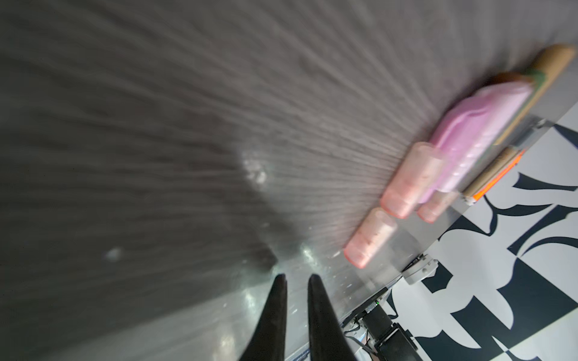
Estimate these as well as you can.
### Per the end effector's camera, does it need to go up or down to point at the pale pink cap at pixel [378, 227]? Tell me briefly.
Up in the wrist-cam view.

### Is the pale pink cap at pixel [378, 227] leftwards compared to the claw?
No

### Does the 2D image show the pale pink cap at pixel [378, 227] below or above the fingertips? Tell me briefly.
In the 2D image, the pale pink cap at pixel [378, 227] is above the fingertips.

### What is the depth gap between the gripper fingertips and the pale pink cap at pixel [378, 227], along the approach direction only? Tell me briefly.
0.027 meters more.

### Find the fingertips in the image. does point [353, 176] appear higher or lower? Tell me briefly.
In the image, point [353, 176] appears higher than the fingertips.

